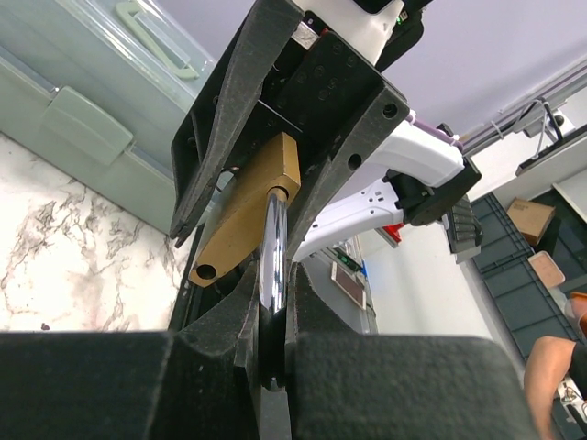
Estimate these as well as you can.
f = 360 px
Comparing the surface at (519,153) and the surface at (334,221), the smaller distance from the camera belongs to the surface at (334,221).
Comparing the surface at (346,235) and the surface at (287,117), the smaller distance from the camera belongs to the surface at (287,117).
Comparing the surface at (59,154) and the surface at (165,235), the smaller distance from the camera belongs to the surface at (59,154).
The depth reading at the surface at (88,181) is 508 millimetres.
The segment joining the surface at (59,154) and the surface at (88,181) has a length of 52 millimetres.
